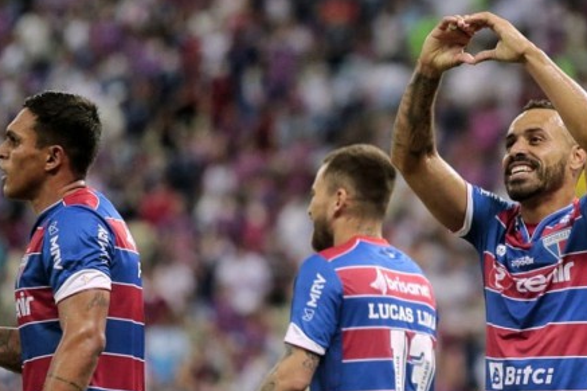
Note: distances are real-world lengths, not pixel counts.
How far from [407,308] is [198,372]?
23959 mm

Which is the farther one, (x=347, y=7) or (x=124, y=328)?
(x=347, y=7)

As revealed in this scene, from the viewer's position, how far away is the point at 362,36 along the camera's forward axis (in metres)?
49.9

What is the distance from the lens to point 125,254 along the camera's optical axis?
13130 millimetres

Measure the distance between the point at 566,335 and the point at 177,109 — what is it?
35.6m

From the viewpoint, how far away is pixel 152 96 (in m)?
48.8

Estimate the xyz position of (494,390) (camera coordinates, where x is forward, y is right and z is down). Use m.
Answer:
(13.63, 0.81, 0.78)

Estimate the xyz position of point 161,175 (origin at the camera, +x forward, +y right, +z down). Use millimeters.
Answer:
(45547, -1768, -270)

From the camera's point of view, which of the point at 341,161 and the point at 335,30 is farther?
the point at 335,30

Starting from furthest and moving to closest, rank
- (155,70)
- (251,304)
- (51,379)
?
(155,70) > (251,304) > (51,379)

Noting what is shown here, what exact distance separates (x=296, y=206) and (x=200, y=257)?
153 centimetres

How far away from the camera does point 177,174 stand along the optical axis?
4576 cm

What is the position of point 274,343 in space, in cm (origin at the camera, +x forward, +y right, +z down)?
(3868, -21, 169)

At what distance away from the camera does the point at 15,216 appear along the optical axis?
145ft

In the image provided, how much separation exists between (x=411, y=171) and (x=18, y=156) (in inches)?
78.3

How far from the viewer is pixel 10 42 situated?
5071cm

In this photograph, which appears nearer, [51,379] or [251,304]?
[51,379]

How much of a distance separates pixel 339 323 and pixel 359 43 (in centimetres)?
3560

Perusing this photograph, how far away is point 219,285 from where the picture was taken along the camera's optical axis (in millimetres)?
41670

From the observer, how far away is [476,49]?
154 feet

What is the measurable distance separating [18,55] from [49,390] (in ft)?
124

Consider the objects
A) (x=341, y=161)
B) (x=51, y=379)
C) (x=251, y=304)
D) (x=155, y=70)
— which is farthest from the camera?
(x=155, y=70)

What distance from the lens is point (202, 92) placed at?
4902 centimetres
